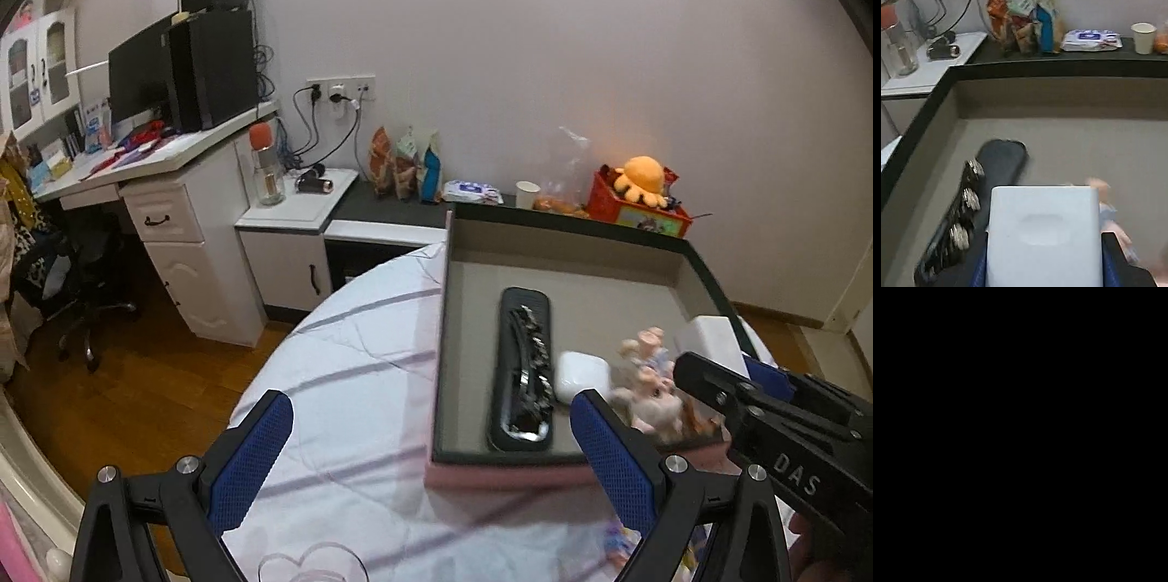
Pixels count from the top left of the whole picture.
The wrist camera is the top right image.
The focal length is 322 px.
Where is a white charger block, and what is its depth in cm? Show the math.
Pixel: (1043, 252)
Opposite edges: (987, 257), (1102, 257)
Size in the image = 1102 - 987 = 115 px
True size ≈ 3.8 cm
Distance from the camera = focal length × true size / size in the image = 322 × 3.8 / 115 = 10.6 cm
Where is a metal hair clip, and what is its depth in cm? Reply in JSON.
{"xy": [965, 211], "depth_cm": 22.5}
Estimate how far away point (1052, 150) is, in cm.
29.0
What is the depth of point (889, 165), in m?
0.23
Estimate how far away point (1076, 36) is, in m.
1.05
